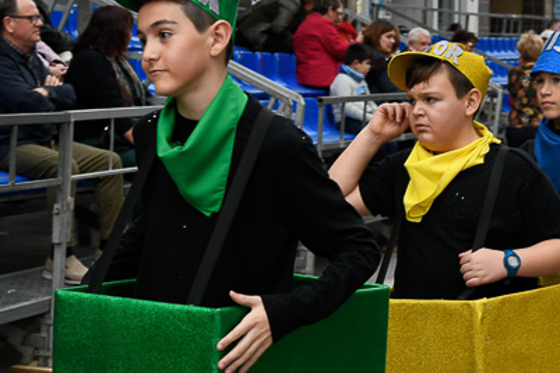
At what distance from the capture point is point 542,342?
4283 mm

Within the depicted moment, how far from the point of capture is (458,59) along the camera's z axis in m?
4.42

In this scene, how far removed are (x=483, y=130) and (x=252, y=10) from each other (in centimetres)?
1200

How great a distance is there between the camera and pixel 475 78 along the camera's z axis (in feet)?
14.6

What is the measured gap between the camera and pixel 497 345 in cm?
411

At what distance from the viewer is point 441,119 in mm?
4402

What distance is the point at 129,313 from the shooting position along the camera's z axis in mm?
3334

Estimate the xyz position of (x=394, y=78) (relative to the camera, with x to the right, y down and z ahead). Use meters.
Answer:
(0.35, -0.33, 4.57)

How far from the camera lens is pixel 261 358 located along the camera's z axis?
10.9 feet

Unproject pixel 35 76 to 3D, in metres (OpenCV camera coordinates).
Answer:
(-1.58, -0.71, 9.79)

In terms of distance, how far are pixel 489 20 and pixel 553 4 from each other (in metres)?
5.44

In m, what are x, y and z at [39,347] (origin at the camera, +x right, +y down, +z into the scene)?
(-1.40, 0.94, 8.73)

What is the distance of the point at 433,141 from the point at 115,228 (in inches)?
47.3

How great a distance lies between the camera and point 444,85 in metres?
4.40

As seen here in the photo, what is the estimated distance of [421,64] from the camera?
4.45m

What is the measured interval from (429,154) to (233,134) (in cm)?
116

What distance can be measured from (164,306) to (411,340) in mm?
1083

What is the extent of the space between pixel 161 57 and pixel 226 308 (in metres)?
0.60
